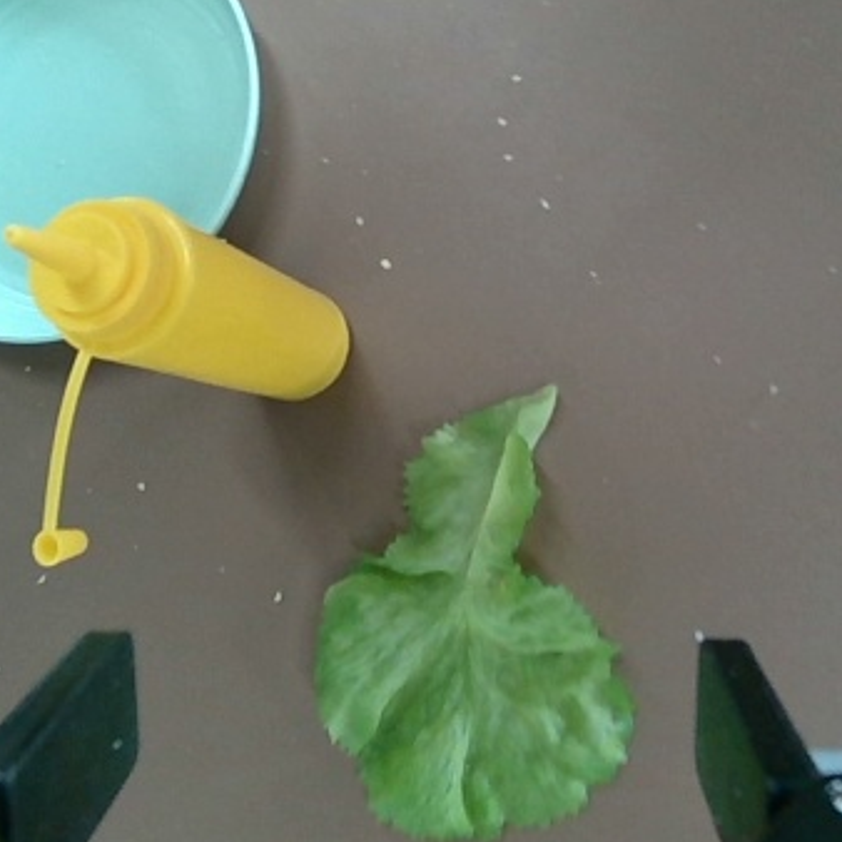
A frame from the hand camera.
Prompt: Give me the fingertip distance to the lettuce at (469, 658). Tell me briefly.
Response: The lettuce at (469, 658) is 21.0 centimeters away.

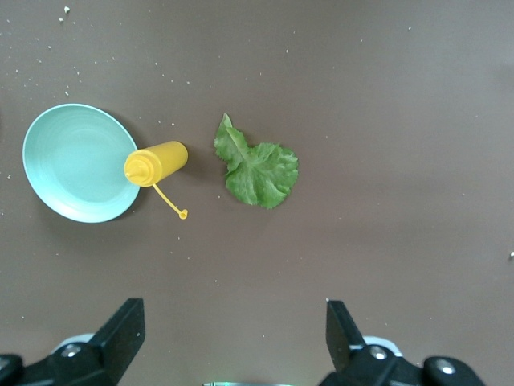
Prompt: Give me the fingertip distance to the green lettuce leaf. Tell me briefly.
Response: The green lettuce leaf is 36.9 centimeters away.

